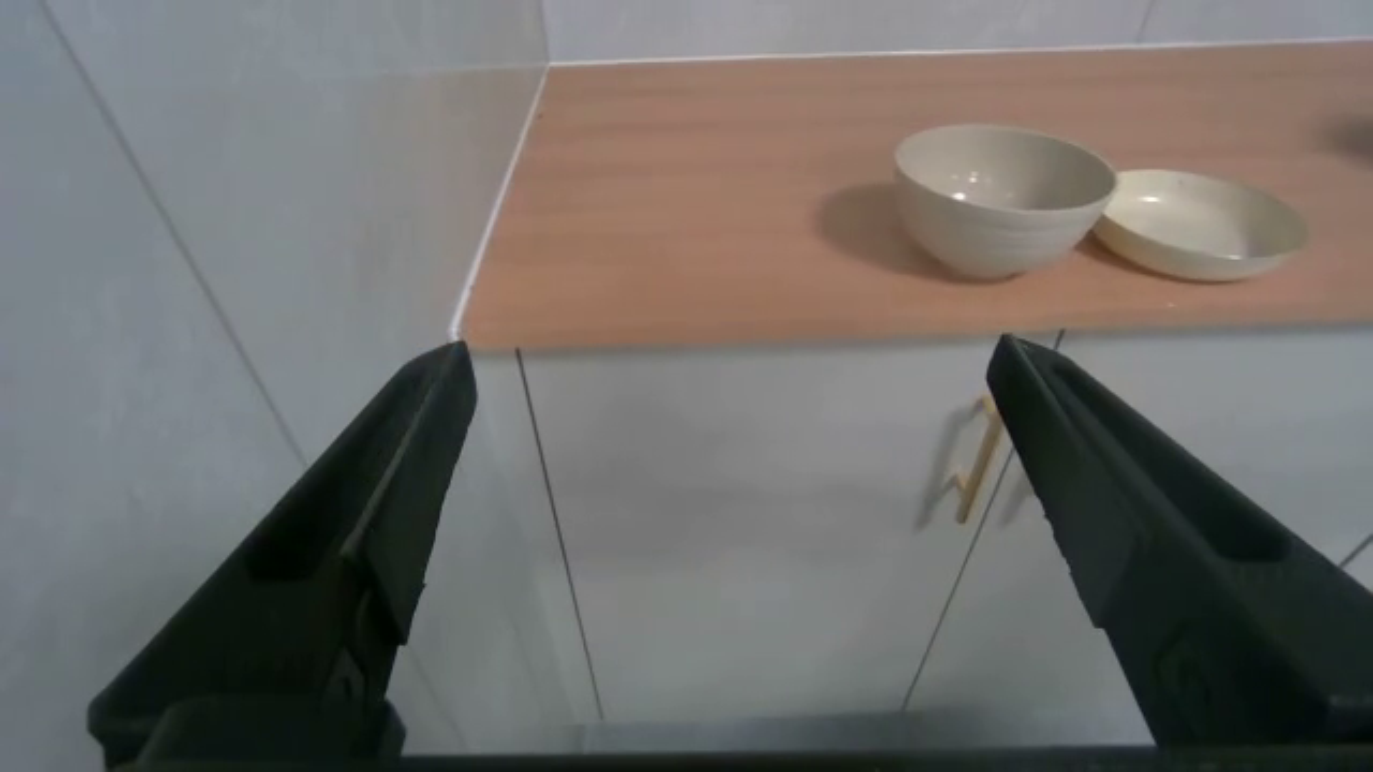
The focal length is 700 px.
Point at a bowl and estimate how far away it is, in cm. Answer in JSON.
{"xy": [1002, 189], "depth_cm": 53.6}
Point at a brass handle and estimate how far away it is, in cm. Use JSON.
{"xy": [966, 483], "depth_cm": 59.4}
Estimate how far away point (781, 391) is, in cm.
51.6
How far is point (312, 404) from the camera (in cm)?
28.9
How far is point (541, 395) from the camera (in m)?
0.504
